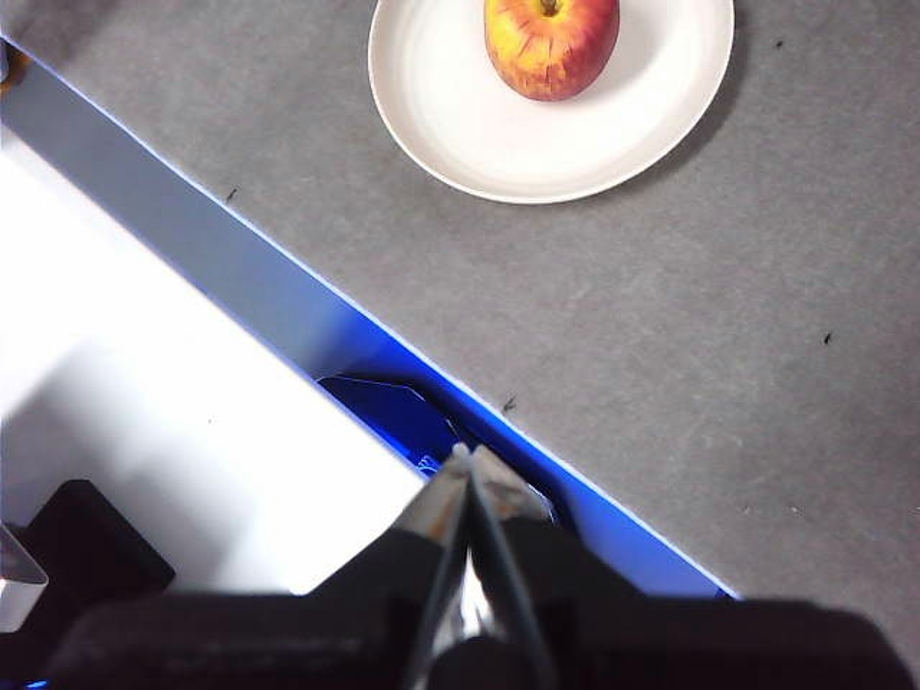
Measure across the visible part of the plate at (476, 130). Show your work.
Real span ≈ 18.3 cm
Edges: (375, 102), (710, 102)
Span in pixels = 710 - 375 = 335 px
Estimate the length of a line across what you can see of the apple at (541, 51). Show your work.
Real span ≈ 6.4 cm
Edges: (486, 51), (611, 51)
Span in pixels = 611 - 486 = 125 px
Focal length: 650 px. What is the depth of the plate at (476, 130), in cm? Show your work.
Distance = focal length · real span / span in pixels = 650 · 18.3 / 335 = 35.5 cm
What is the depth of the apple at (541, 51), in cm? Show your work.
Distance = focal length · real span / span in pixels = 650 · 6.4 / 125 = 33.3 cm
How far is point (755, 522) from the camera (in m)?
0.316
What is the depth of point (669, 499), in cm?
32.6
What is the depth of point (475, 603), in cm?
11.8
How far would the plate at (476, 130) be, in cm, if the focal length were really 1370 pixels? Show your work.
Distance = focal length · real span / span in pixels = 1370 · 18.3 / 335 = 74.8 cm
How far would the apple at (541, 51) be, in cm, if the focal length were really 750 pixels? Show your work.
Distance = focal length · real span / span in pixels = 750 · 6.4 / 125 = 38.4 cm
